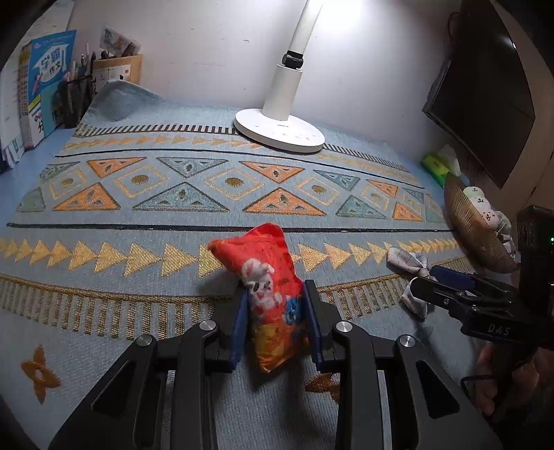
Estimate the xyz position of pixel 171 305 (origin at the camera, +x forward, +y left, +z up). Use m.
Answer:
(0.111, 0.062, -0.044)

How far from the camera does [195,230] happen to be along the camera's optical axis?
154mm

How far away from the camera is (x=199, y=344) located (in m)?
0.065

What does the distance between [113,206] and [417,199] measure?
0.443 meters

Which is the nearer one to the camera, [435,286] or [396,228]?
[435,286]

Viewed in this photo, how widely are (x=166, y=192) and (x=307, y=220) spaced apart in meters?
0.133

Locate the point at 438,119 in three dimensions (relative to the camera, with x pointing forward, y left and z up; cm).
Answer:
(32.8, -37.4, 25.5)

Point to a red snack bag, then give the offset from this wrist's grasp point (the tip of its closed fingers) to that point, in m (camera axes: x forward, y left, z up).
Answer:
(268,287), offset (-0.032, 0.003, 0.008)

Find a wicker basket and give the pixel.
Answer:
(474, 232)

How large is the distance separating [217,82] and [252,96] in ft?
0.245

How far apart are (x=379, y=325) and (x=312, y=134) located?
29.7 centimetres

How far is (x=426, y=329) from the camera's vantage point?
0.144 m

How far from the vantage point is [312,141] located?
29.9 centimetres

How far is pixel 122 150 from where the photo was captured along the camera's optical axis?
0.197 metres

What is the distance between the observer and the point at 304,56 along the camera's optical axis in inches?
11.88

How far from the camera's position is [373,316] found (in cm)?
14.3

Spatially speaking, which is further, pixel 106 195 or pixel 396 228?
pixel 396 228

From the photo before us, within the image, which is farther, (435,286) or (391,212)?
(391,212)

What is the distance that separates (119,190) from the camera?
0.156 metres
